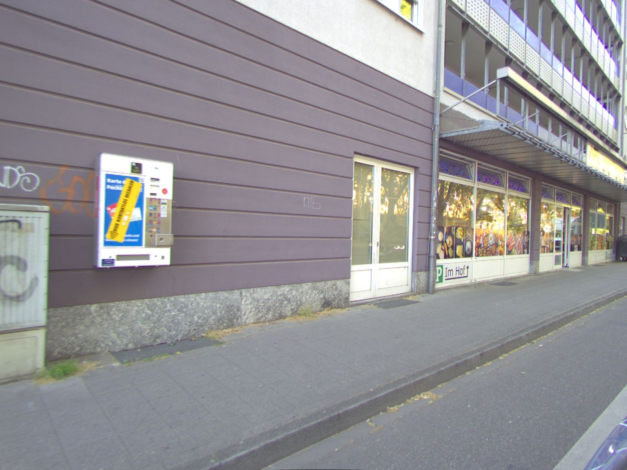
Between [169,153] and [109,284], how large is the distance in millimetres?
1452

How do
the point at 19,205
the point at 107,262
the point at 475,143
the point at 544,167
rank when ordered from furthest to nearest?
the point at 544,167, the point at 475,143, the point at 107,262, the point at 19,205

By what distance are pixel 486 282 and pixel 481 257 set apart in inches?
24.8

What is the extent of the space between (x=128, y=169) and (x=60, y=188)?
603 mm

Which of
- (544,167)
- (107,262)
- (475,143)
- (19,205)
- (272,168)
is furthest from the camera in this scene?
(544,167)

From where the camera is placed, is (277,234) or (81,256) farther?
(277,234)

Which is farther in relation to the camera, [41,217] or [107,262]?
[107,262]

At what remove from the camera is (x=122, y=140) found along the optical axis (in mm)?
3970

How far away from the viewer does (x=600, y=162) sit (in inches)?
486

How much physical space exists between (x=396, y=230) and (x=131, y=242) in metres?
4.95

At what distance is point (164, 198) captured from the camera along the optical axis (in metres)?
3.98

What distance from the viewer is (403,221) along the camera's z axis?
7.56m

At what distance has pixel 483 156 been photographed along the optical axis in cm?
948

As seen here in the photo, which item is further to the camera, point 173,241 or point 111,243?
point 173,241

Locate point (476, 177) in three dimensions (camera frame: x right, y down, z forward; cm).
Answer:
(478, -162, 1127)

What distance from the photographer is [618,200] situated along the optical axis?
66.2 ft

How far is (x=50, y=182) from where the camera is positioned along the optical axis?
11.7 feet

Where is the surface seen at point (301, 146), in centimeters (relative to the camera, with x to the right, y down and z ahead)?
(-16, -122, 553)

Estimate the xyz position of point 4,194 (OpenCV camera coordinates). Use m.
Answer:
(-2.63, -0.34, 3.35)

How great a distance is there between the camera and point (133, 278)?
406 cm

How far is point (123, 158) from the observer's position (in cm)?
373

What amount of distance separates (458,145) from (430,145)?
1.20 meters

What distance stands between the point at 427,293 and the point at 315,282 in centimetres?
296
